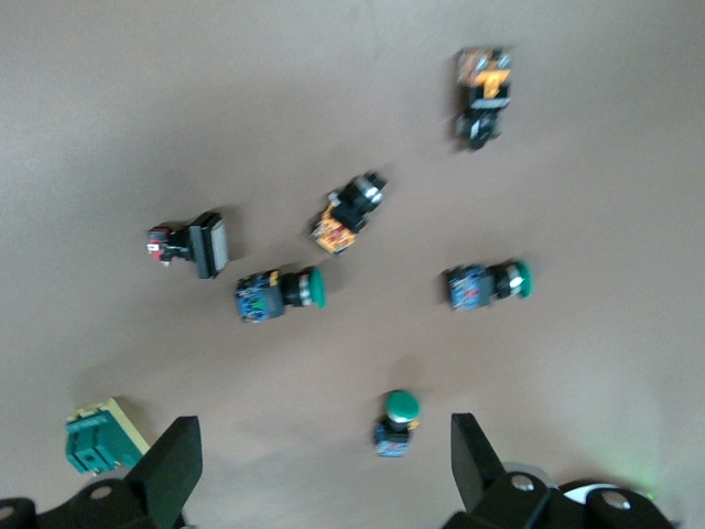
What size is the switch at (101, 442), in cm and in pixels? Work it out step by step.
Real size ≈ 7.2 cm
Opposite edges: (77, 411), (119, 466)
Size in the image = √((119 - 77)² + (466 - 411)²) = 69 px
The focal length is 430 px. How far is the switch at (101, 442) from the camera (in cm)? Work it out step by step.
Distance = focal length · real size / size in the image = 430 · 7.2 / 69 = 44.9 cm
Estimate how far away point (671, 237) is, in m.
0.439
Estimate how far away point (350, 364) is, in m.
0.464
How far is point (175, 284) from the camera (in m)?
0.399
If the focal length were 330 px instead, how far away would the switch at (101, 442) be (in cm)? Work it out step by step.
Distance = focal length · real size / size in the image = 330 · 7.2 / 69 = 34.4 cm
